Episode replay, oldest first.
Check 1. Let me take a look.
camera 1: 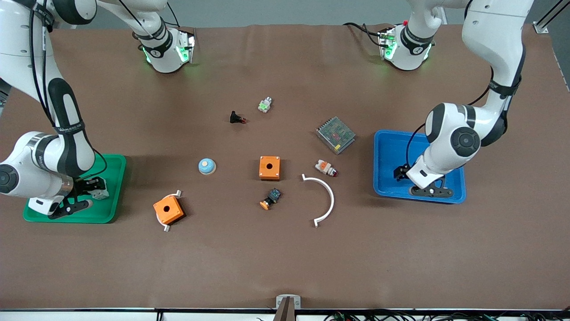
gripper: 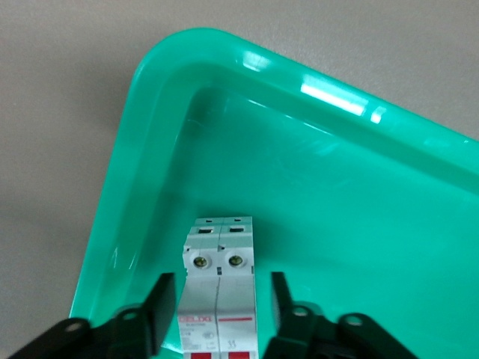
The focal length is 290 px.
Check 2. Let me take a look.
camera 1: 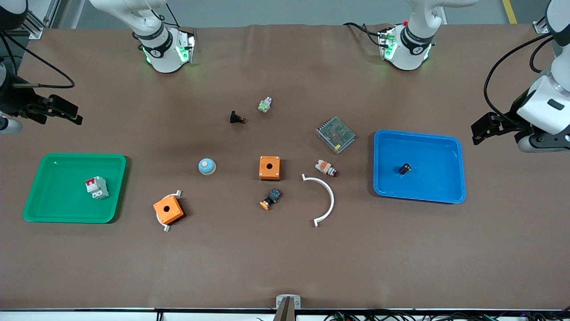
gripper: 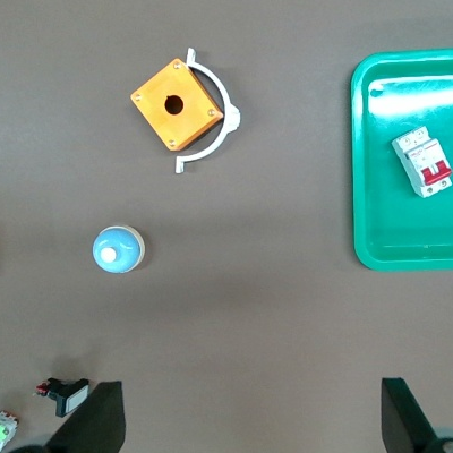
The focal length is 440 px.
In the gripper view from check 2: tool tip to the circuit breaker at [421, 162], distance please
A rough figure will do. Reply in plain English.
Distance from the fingertips to the circuit breaker at [421, 162]: 39 centimeters.
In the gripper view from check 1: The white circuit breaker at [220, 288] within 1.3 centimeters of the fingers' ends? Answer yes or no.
No.
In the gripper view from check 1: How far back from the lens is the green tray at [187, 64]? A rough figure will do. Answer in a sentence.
The distance from the camera to the green tray at [187, 64] comes out to 14 centimeters.
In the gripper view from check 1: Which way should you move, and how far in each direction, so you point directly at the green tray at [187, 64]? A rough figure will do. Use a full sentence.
You point straight at the green tray at [187, 64] after moving 1 centimeter left and 12 centimeters up.
